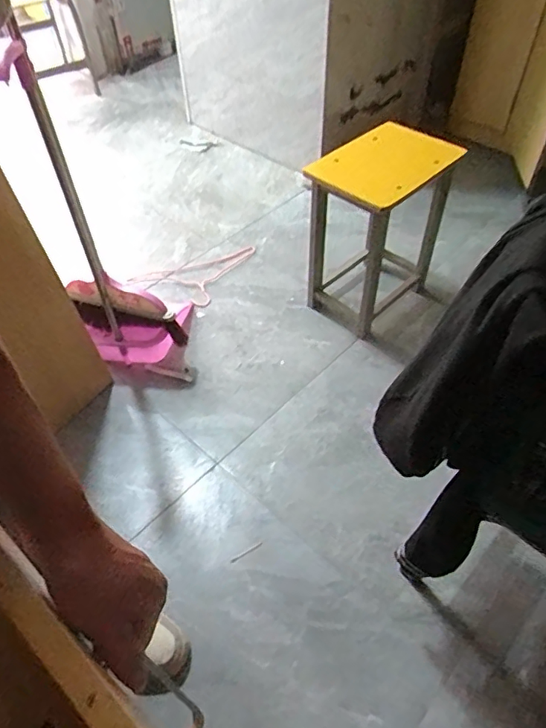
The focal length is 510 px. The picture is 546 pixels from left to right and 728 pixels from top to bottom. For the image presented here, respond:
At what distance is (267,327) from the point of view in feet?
4.467

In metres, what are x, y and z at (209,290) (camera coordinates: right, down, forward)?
(-0.183, -0.211, 1.481)

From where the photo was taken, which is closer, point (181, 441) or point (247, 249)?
point (181, 441)

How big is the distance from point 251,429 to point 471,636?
1.891 ft

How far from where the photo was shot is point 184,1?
175.7cm

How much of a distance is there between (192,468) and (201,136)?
1432mm

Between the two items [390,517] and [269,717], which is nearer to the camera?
[269,717]

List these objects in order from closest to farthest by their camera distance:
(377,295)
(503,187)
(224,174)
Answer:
(377,295) < (503,187) < (224,174)

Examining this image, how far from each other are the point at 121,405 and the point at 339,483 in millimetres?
536

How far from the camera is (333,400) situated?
1.217 metres

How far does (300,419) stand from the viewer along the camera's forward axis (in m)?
1.174

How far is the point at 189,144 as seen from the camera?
1.983 m

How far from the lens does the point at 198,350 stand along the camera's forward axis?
1322 mm

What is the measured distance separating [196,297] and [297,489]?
640 millimetres

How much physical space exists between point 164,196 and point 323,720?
155.9 centimetres

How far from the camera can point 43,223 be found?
980 millimetres

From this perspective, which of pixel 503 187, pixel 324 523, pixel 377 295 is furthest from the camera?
pixel 503 187

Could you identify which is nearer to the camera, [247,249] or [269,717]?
[269,717]

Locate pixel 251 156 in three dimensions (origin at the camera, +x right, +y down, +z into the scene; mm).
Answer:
(-78, -764, 1895)

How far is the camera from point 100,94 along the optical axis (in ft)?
7.392

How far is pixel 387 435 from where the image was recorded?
67.3 centimetres

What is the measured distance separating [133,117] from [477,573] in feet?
6.880

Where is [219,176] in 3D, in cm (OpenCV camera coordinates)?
(-19.3, -68.0, 186.9)
